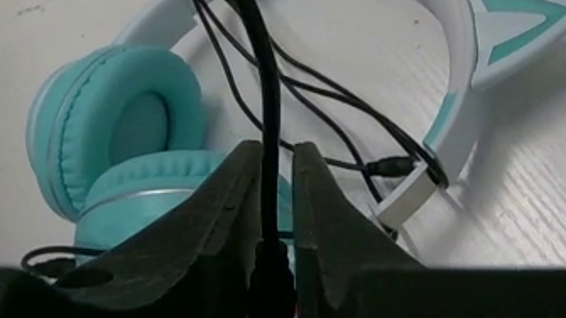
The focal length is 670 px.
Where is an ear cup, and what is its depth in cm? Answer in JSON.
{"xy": [120, 105], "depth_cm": 28.0}
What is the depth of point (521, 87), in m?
0.268
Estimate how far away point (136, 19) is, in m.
0.336
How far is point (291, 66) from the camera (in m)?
0.327
